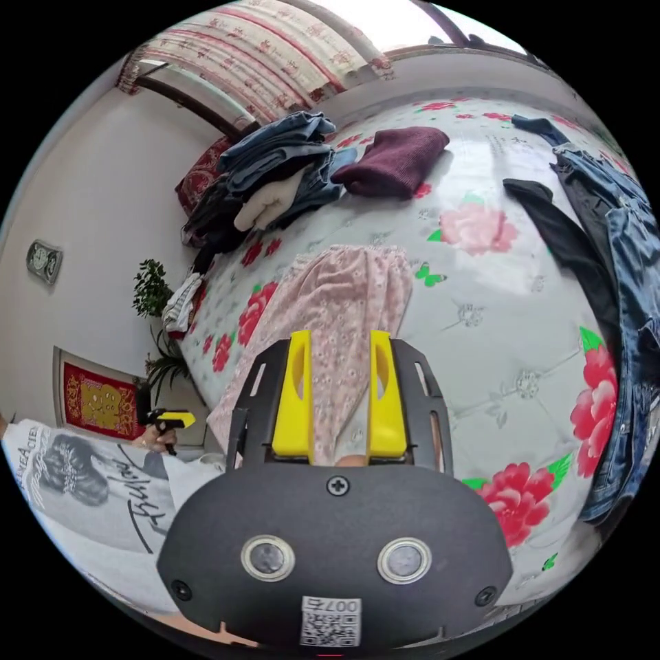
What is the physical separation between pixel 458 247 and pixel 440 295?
9.9 centimetres

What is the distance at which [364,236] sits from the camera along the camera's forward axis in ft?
1.241

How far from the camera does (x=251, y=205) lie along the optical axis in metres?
0.546

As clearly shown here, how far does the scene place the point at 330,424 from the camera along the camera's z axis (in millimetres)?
279

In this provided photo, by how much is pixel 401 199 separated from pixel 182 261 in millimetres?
1873

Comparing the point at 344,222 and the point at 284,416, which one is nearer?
the point at 284,416

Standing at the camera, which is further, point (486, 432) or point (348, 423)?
point (348, 423)

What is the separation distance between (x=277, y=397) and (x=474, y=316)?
262 mm

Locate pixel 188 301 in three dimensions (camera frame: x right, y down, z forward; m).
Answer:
(-0.791, -0.198, 0.905)

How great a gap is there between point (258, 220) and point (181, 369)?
1639 millimetres

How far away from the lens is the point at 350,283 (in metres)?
0.321

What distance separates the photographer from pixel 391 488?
0.042 m

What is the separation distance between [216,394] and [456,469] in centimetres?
60.3

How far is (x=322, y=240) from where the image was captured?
461mm

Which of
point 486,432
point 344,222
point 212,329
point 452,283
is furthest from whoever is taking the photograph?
point 212,329

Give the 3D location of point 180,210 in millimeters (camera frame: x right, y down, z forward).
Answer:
(-1384, -1172, 1232)

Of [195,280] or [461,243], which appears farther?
[195,280]

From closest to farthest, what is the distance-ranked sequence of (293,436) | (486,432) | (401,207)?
(293,436)
(486,432)
(401,207)

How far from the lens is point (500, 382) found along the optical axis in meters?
0.175

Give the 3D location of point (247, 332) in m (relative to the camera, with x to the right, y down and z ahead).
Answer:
(-0.231, -0.013, 0.512)

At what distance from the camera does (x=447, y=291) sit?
0.248 m

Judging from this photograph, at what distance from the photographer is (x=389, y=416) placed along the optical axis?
6.8cm

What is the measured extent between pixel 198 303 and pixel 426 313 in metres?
1.167
